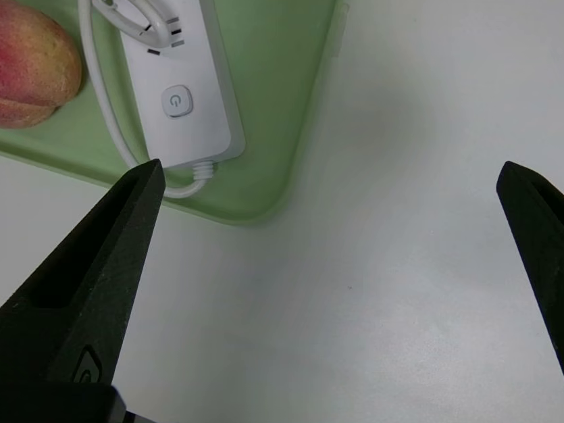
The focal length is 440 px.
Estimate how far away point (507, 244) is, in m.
0.242
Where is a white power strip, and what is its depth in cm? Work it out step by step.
Pixel: (181, 76)
Endpoints: (129, 69), (222, 48)
Size in pixels = sqrt((222 - 129)^2 + (69 - 48)^2) = 95 px
Physical size: about 5.3 cm
Depth = focal length * physical size / size in pixels = 440 * 5.3 / 95 = 24.5 cm
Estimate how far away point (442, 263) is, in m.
0.248
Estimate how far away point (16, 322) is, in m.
0.069
